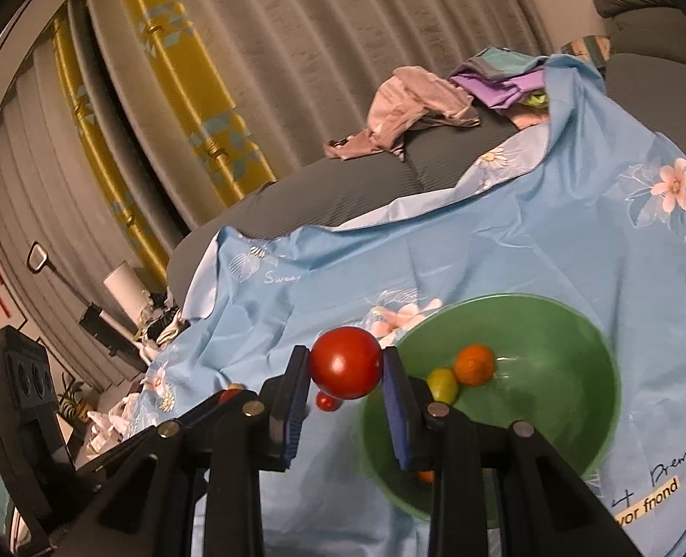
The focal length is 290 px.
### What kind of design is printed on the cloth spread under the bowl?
Flowers and some lettering

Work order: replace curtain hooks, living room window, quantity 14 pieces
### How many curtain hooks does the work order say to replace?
The work order calls for 14 pieces.

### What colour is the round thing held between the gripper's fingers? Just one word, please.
Red

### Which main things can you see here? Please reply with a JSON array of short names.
["gripper", "bowl", "fruit", "sheet", "sofa", "clothes", "curtains"]

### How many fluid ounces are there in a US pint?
16 fluid ounces

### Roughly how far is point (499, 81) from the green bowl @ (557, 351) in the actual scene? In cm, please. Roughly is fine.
Around 55cm

